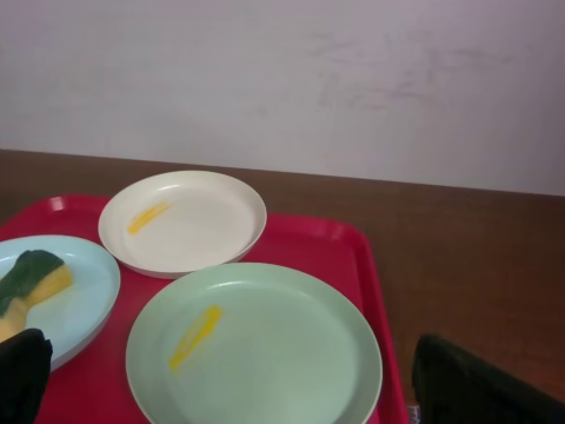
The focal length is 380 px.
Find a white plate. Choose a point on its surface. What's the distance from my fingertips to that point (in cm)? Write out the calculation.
Where the fingertips would meet: at (227, 350), depth: about 9.5 cm
White plate: at (199, 236), depth: about 43.8 cm
Ahead = object depth - fingertip depth = 43.8 - 9.5 = 34.3 cm
Right of the fingertips: about -3.3 cm
Down from the fingertips: about -0.6 cm
Distance = sqrt(ahead^2 + right^2 + down^2) = sqrt(34.3^2 + (-3.3)^2 + (-0.6)^2) = 34.5 cm
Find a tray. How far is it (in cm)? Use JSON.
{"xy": [314, 245], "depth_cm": 43.2}
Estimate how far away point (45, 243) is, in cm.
40.0
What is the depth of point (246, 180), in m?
0.588
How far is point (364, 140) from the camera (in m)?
0.573
